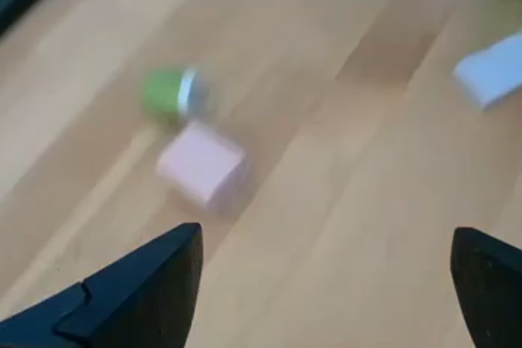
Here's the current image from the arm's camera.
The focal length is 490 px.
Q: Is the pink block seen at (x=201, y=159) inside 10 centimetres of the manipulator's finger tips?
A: No
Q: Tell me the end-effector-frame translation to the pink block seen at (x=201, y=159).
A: Left: 5.9 centimetres, then down: 4.5 centimetres, then forward: 18.6 centimetres
